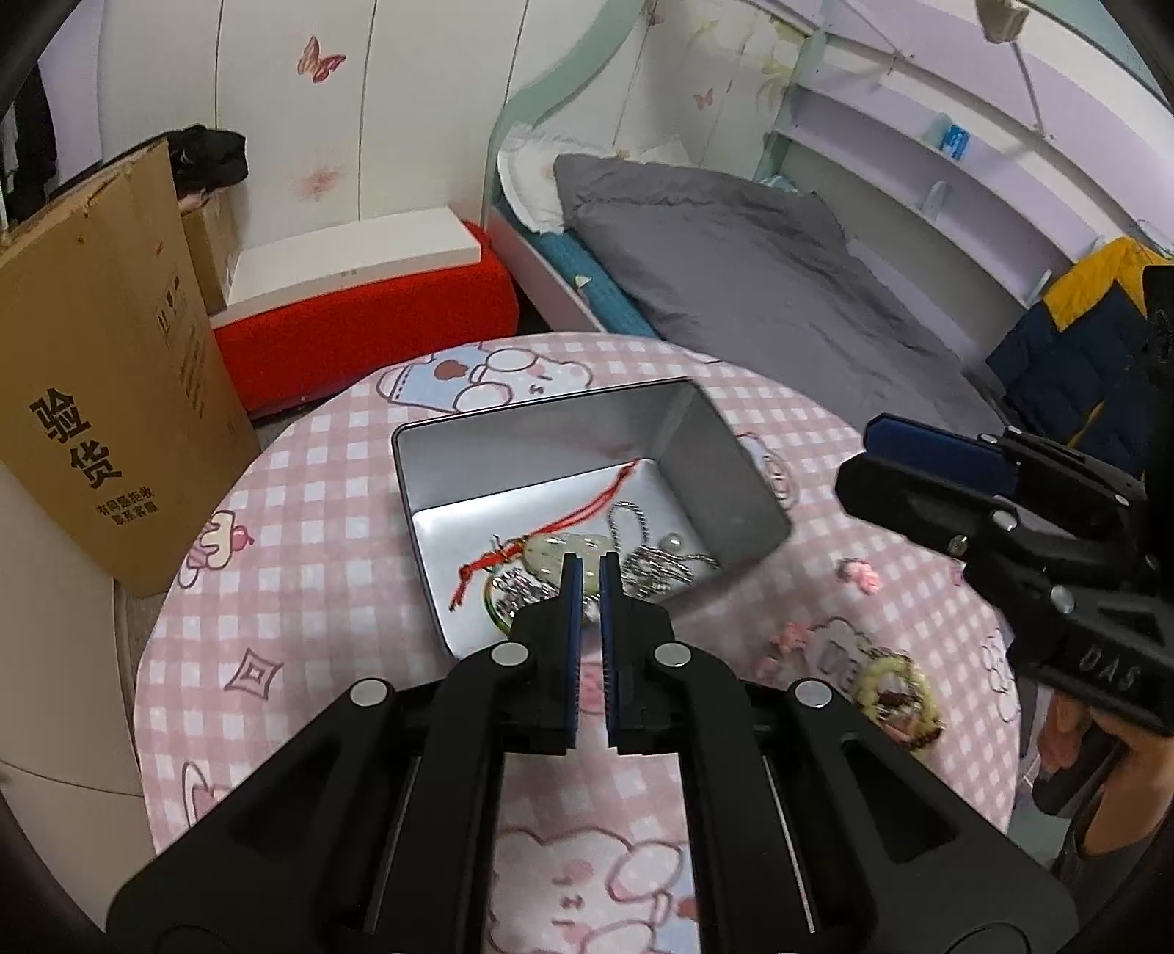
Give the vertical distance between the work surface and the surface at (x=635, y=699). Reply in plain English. Its height is 121 millimetres.
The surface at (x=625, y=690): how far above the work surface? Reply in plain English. Its height is 120 millimetres.
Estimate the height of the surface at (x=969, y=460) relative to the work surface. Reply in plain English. Its height is 139 millimetres.
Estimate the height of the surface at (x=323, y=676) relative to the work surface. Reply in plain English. Its height is 0 millimetres.
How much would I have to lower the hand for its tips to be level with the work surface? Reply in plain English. I'd estimate 78 millimetres.
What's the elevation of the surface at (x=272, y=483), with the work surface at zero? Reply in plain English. Its height is 0 millimetres.
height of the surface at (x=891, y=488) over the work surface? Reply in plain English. It's 135 millimetres up.
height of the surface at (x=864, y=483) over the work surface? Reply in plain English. It's 130 millimetres up.
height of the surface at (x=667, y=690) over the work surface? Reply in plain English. It's 121 millimetres up.
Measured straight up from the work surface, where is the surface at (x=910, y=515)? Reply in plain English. Its height is 135 millimetres.
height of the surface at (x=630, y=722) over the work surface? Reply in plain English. Its height is 123 millimetres.
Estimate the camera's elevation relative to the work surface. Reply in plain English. The camera is at 200 millimetres.
